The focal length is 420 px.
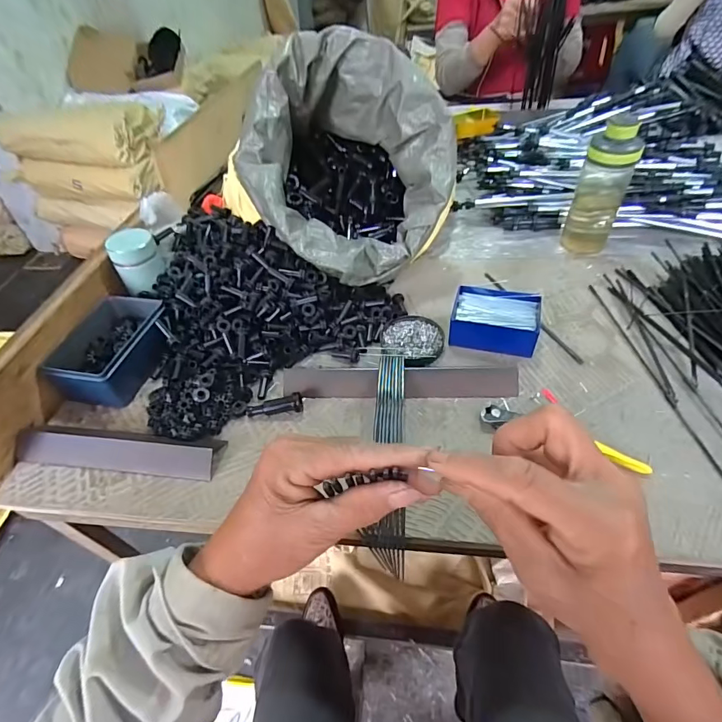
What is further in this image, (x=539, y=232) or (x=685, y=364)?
(x=539, y=232)

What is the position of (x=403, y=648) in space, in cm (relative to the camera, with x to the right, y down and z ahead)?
(10.2, 69.3, 100.6)

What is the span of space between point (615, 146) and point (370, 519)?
0.660m

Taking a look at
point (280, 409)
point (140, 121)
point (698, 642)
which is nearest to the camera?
point (698, 642)

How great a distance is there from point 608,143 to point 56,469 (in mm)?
840

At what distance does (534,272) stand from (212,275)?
0.495m

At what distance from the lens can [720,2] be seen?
173.5 cm

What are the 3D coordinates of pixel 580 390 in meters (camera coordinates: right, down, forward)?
(0.262, 0.036, 0.500)

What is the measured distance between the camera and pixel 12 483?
47.4 cm

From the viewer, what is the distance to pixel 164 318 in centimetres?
58.3

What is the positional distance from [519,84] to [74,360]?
4.136ft

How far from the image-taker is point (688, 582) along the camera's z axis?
891 mm

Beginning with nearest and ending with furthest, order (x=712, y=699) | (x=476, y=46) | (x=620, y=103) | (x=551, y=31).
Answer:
(x=712, y=699)
(x=620, y=103)
(x=551, y=31)
(x=476, y=46)

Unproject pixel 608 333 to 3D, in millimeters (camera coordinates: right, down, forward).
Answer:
(330, -36, 558)

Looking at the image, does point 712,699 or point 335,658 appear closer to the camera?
point 712,699

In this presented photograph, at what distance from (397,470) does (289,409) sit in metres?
0.312

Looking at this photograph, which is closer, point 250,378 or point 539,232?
point 250,378

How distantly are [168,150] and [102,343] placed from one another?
0.394 m

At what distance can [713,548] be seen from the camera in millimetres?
368

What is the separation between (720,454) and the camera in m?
0.432

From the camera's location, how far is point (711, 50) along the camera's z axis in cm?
184.6

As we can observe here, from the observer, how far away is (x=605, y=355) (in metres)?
0.532

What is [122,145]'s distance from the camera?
205.8 centimetres
